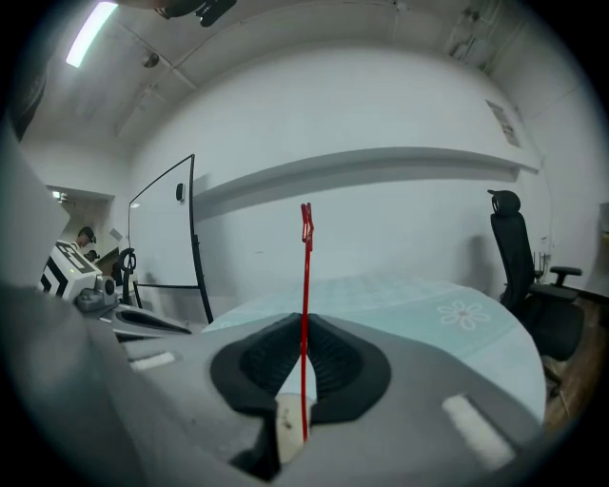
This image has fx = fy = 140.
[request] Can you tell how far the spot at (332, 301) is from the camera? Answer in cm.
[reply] 57.5
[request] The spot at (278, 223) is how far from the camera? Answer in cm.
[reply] 97.9
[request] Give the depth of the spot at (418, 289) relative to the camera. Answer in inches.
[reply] 19.9
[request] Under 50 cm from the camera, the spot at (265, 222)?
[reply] Nope.
